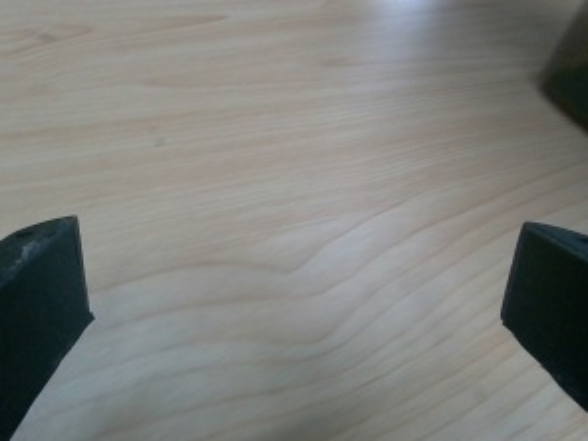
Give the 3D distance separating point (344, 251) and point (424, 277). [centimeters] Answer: ~2.8 cm
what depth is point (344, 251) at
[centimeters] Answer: ~15.2 cm
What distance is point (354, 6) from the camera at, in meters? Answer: ~0.269 m
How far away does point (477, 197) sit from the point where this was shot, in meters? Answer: ~0.181 m
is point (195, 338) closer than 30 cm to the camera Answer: yep
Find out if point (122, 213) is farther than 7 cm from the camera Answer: yep
